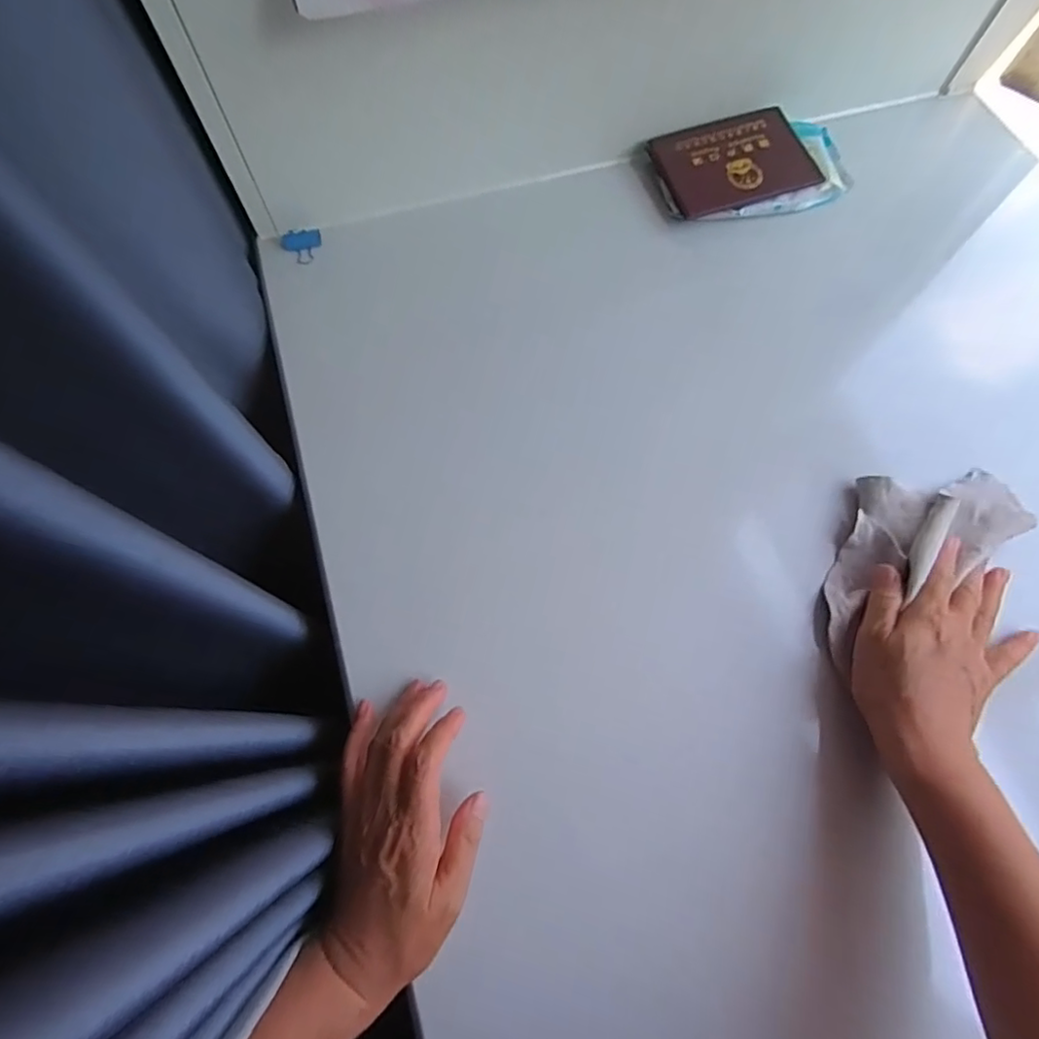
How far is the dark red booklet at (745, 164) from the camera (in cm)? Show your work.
Edges: (660, 183), (801, 142)
True size ≈ 14.6 cm
Size in pixels = √((801 − 660)² + (183 − 142)²) = 147 px
Focal length ≈ 560 px
Distance from the camera = focal length × true size / size in pixels = 560 × 14.6 / 147 = 55.6 cm
